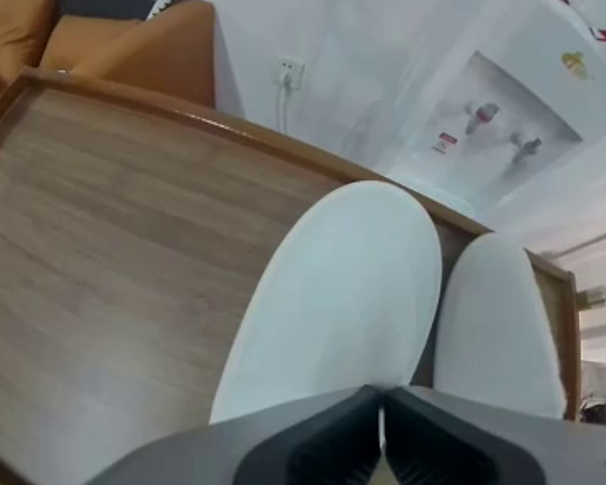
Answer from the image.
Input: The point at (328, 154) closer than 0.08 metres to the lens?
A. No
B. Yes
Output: A
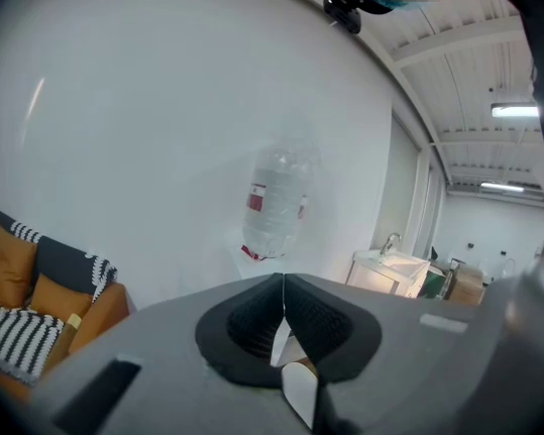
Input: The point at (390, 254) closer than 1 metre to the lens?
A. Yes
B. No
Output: B
